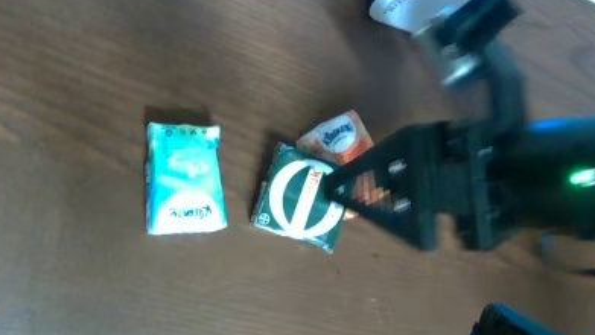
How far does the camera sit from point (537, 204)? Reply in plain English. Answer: Along the camera's viewing axis, point (537, 204) is 257 mm out.
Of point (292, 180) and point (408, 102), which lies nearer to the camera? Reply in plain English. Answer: Out of point (292, 180) and point (408, 102), closest to the camera is point (292, 180).
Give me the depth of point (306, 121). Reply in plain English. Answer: The camera sees point (306, 121) at a depth of 421 mm.
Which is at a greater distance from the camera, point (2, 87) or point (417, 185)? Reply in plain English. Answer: Of point (2, 87) and point (417, 185), the one with the larger depth is point (2, 87).
